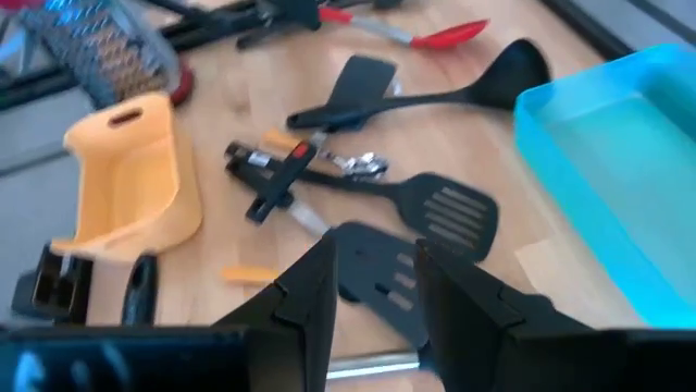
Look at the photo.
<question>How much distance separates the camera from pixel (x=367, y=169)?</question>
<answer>422mm</answer>
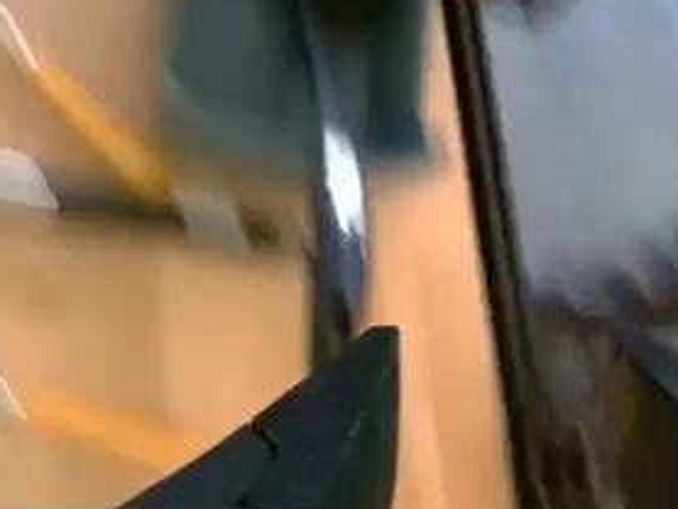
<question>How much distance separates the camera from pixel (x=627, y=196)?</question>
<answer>1676mm</answer>
